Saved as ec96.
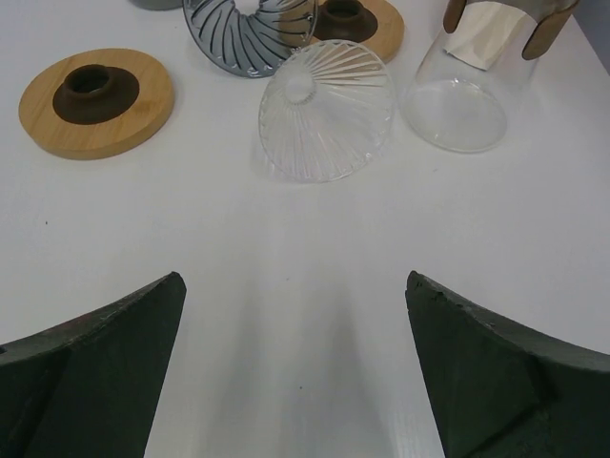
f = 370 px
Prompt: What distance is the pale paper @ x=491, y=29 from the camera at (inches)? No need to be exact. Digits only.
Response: 13

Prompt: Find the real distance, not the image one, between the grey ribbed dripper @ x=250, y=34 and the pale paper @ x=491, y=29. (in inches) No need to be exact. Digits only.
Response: 9

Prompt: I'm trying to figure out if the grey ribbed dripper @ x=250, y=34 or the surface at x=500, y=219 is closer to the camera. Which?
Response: surface at x=500, y=219

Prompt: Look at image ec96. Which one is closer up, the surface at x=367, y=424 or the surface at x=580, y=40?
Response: surface at x=367, y=424

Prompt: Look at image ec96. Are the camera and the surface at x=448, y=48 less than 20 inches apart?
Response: yes

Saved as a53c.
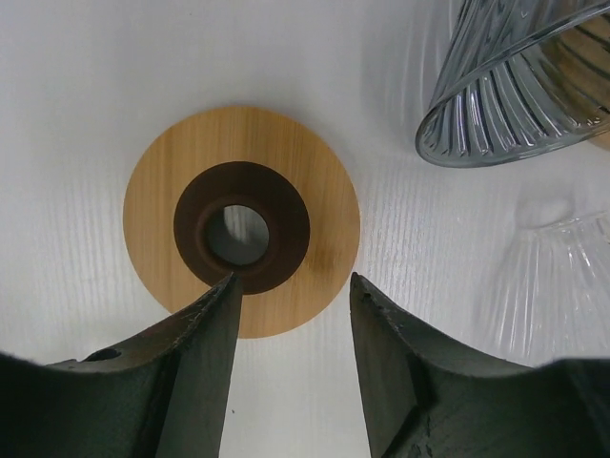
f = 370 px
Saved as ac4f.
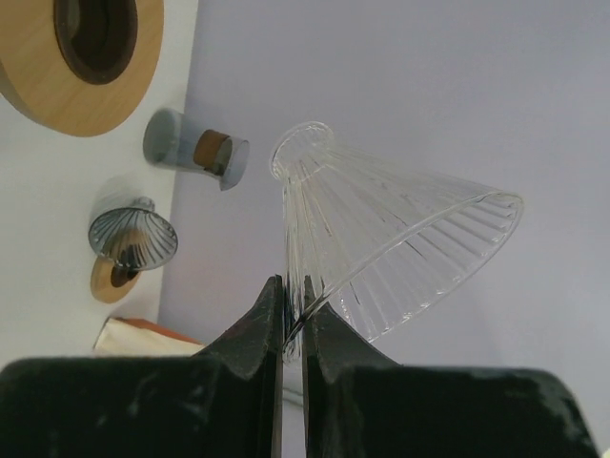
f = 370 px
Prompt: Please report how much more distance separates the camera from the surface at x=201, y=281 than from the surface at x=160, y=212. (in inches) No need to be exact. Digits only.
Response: 4

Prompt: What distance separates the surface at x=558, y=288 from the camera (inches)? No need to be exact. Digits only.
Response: 23

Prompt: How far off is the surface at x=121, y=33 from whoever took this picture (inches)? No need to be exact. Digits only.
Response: 8

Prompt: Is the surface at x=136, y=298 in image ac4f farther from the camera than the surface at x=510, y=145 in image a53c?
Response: yes

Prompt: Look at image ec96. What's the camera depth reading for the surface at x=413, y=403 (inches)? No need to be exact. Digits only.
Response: 8

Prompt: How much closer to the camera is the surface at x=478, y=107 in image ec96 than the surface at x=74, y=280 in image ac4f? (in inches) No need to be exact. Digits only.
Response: 6

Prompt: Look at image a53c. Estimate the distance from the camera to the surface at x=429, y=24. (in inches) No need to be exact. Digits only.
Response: 7

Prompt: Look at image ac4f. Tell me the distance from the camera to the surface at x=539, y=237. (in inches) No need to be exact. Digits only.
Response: 22

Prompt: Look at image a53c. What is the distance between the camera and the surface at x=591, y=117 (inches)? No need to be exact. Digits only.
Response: 7

